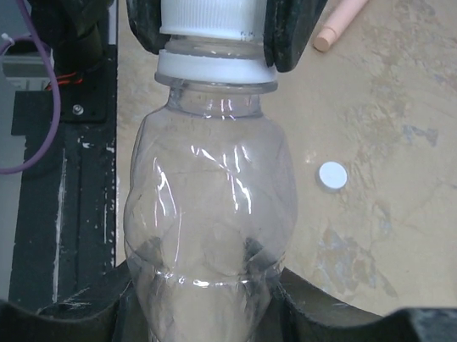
<question>Suppose a sheet of paper hides the photo's left half. Would most of the white cap at 331,173 be hidden?</question>
<answer>No</answer>
<question>Which direction, right or left, is a sideways-moving arm going if it passes over the white cap at 331,173 before the small bottle at 211,213?</question>
<answer>Left</answer>
<question>Dragging both straight at the camera, does the small bottle at 211,213 reach it after the white cap at 331,173?</question>
<answer>No</answer>
